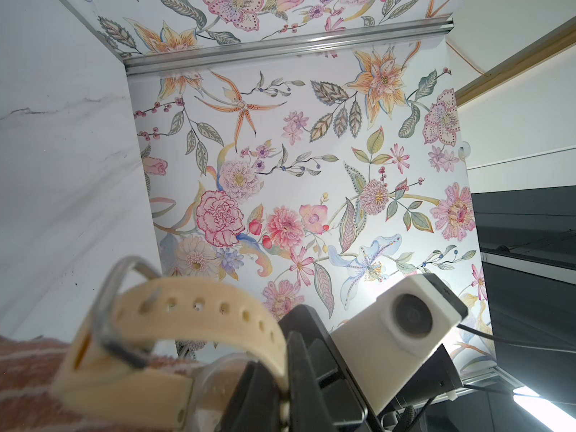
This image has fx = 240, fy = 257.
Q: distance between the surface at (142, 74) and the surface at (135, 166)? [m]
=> 0.284 metres.
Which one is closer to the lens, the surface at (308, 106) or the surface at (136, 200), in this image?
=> The surface at (136, 200).
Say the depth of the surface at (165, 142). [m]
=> 0.684 metres.
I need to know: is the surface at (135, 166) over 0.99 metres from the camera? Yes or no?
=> No.
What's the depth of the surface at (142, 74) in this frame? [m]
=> 0.672 metres.
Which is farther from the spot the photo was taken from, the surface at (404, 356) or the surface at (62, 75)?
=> The surface at (62, 75).
